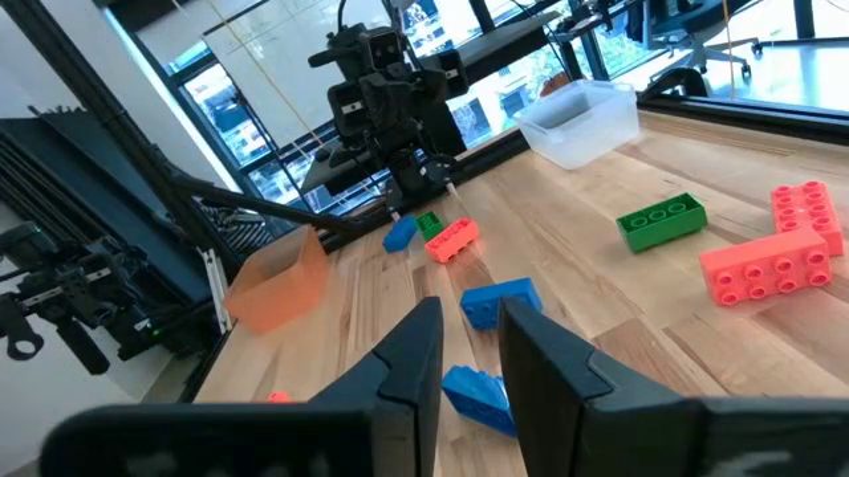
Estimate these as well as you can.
The red-orange block at (779, 264) doesn't move. Which way, right or left, does the small red-orange studded plastic brick at (460, 232) need to travel in the image to reach it?
=> right
Judging by the image, which way, down or up, should the red-orange block at (779, 264) go to reach the blue block at (472, 390)?
=> down
Reply with right or left: which side of the red-orange block at (779, 264) is the blue block at (472, 390) on in the image?
=> left
If the robot picked up the blue block at (472, 390) and carried it over to the small red-orange studded plastic brick at (460, 232), would it move up or down in the image?
=> up
Thinking about the blue block at (472, 390), would the small red-orange studded plastic brick at (460, 232) need to go farther away from the camera or closer to the camera to end up in the same spot?
=> closer
